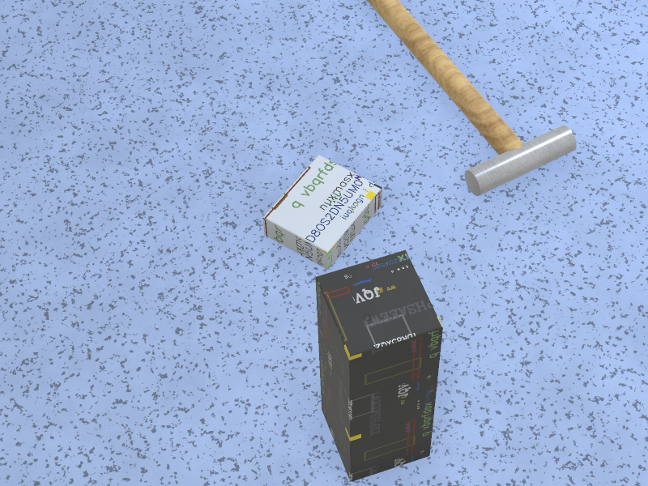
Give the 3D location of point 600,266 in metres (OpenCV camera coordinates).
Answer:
(0.251, 0.021, 1.137)

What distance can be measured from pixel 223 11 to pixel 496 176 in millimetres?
367

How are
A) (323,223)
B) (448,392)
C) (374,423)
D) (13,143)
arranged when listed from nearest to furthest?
(374,423), (448,392), (323,223), (13,143)

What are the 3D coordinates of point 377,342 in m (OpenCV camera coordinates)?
(0.037, 0.068, 0.862)

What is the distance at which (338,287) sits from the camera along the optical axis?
0.89 metres

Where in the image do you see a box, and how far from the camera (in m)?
(377, 363), 0.877 m

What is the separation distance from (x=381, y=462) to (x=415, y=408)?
0.08 meters

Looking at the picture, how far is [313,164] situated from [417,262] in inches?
5.37

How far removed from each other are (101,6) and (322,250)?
0.42 metres

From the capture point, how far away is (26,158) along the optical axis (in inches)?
48.29

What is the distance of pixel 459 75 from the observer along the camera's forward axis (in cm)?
124.5

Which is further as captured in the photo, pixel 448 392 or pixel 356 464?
pixel 448 392

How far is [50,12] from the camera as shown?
134.7cm

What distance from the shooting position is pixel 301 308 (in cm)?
111.7

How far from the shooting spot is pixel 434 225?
45.97 inches

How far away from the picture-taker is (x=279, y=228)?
1138mm

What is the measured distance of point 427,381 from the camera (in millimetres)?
924

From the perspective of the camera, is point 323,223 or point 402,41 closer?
point 323,223
